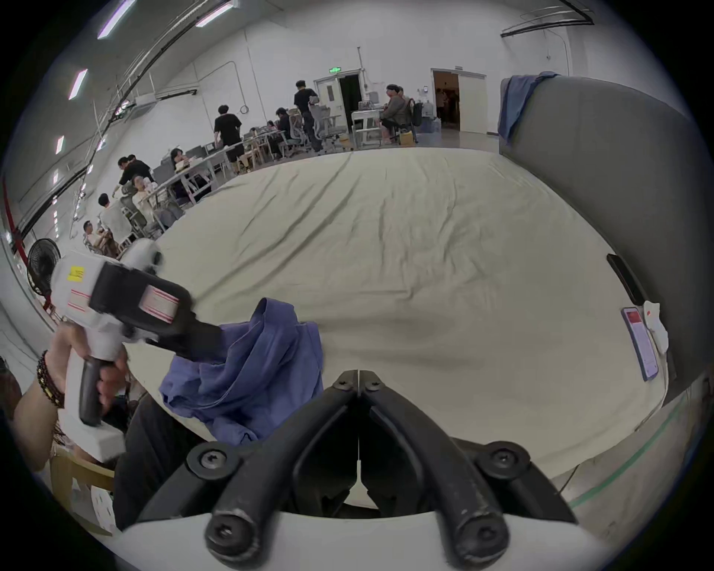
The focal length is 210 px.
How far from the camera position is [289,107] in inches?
196.61

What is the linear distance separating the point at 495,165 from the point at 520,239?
0.67m

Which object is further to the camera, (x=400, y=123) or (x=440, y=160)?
(x=400, y=123)

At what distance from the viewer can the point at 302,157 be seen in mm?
3783

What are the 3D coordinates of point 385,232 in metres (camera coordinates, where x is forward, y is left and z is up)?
(0.450, -0.062, 0.117)

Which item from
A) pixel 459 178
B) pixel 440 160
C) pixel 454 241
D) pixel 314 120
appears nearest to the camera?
pixel 454 241

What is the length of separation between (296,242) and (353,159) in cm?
75.8

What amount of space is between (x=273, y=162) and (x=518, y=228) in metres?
5.18

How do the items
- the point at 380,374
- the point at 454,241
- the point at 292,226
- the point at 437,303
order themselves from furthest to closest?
the point at 292,226 → the point at 454,241 → the point at 437,303 → the point at 380,374

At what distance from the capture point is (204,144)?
18.694ft

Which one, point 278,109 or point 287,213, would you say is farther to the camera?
point 278,109

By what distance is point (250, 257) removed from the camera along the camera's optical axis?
0.47 metres

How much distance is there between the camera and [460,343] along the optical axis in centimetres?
25.1

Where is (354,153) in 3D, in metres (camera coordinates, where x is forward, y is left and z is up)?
(1.088, 0.016, 0.775)

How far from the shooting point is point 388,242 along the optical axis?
42.0cm

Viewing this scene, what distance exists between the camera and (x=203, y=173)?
1.48m

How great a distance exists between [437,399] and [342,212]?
48.2 centimetres

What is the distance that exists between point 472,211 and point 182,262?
88.5 centimetres

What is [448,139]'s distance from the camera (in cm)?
391.7

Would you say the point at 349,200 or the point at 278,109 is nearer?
the point at 349,200

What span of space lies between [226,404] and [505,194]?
0.84m

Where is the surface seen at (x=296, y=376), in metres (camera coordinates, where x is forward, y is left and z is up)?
(0.242, 0.075, -0.113)

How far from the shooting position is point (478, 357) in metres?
0.23
